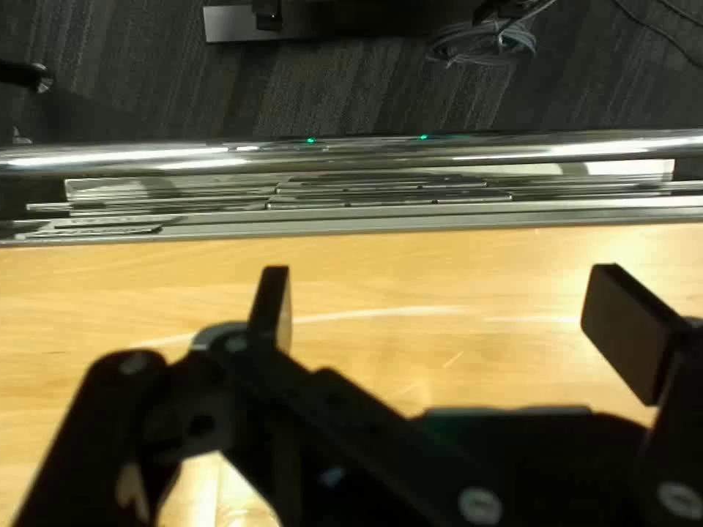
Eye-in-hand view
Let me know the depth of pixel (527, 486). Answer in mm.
79 millimeters.
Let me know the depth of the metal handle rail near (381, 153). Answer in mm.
370 millimeters.
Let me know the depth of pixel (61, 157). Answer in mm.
357 millimeters.
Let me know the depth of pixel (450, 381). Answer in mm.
385 millimeters.
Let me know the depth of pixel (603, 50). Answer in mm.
1302 millimeters.
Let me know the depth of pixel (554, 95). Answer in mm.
1322 millimeters.
